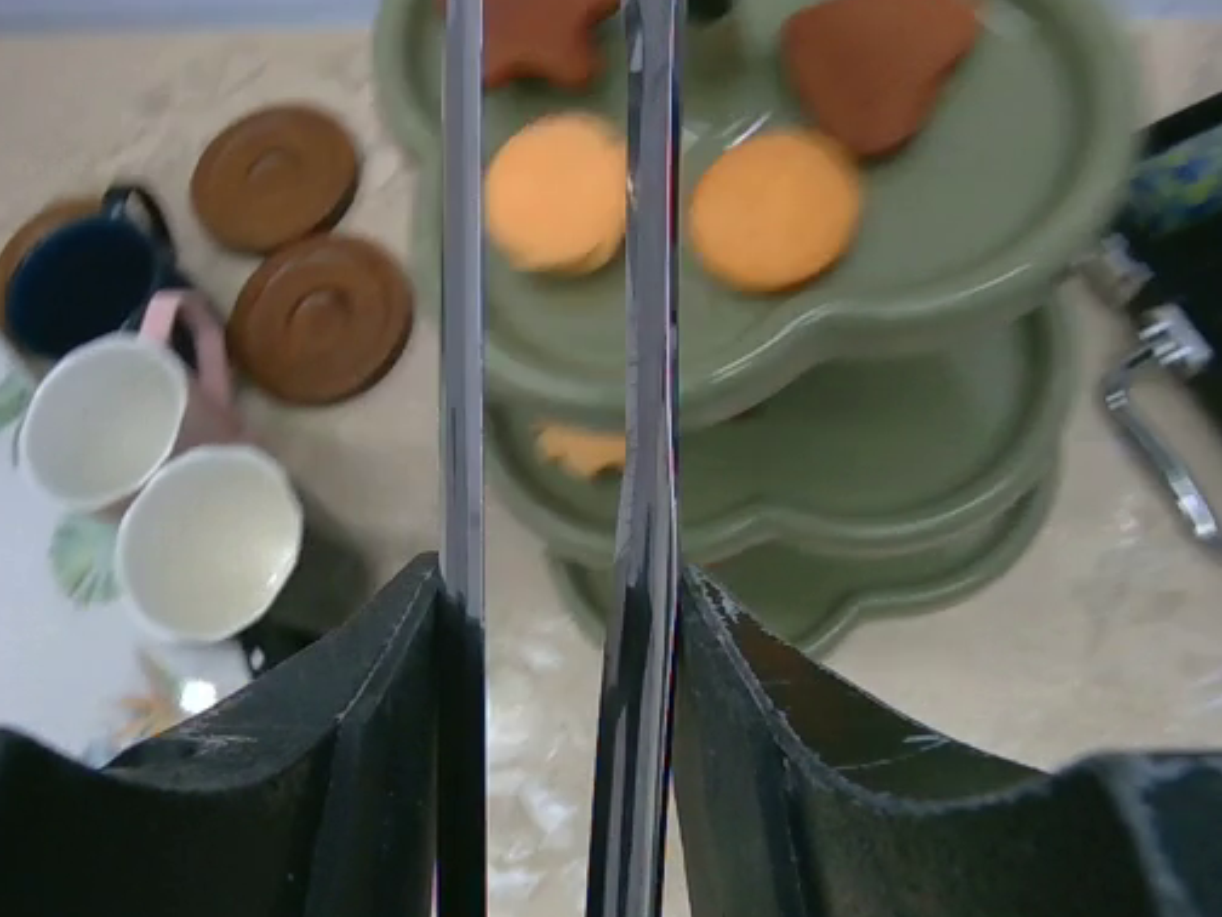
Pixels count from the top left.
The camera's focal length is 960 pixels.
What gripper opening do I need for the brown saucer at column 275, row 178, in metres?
0.109
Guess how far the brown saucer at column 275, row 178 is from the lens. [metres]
0.592
